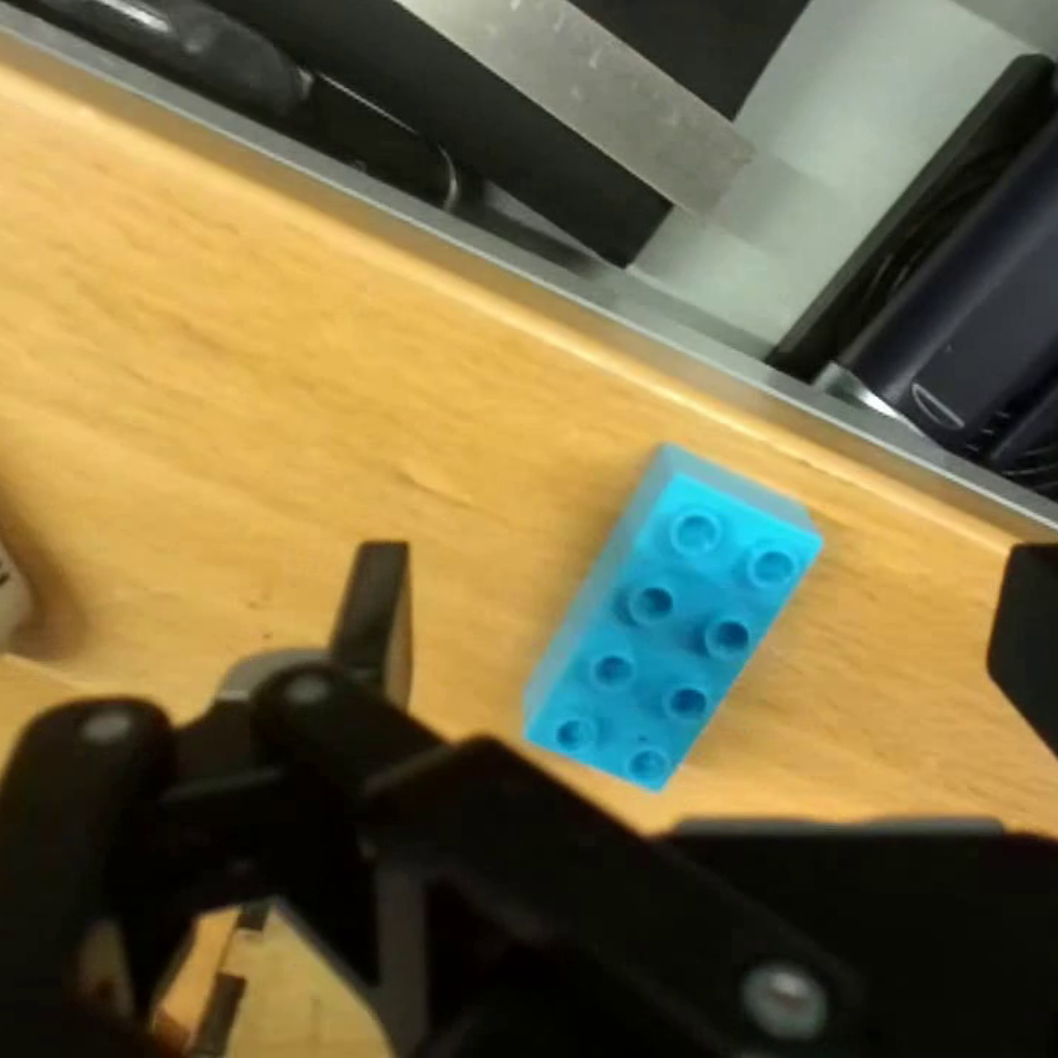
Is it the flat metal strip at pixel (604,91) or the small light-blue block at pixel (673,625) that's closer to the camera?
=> the small light-blue block
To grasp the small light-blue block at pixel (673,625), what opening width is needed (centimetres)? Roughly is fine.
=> 4 cm
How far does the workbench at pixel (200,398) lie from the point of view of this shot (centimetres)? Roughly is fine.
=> 23 cm
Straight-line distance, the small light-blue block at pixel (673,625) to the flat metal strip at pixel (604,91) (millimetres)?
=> 169 mm
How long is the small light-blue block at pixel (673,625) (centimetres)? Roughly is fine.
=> 7 cm
